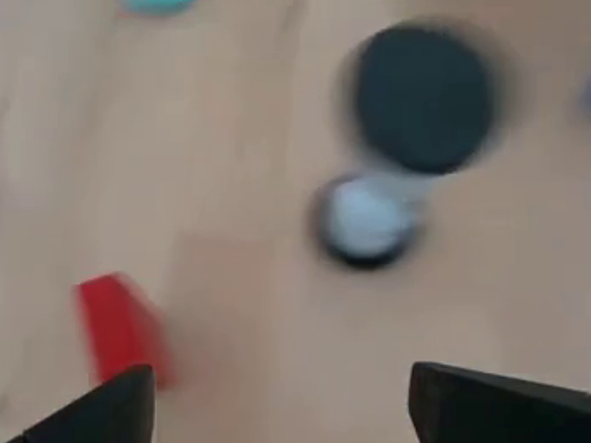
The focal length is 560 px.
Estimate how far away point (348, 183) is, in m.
0.250
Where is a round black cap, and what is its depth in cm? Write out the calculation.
Position in the image: (426, 84)
Edge pixels: (354, 92), (495, 106)
Size in pixels = sqrt((495 - 354)^2 + (106 - 92)^2) = 142 px
Real size ≈ 3.8 cm
Depth = focal length * real size / size in pixels = 560 * 3.8 / 142 = 15.0 cm
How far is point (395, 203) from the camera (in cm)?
22.0
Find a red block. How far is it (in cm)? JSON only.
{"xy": [123, 326], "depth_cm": 18.2}
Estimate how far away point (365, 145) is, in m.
0.149
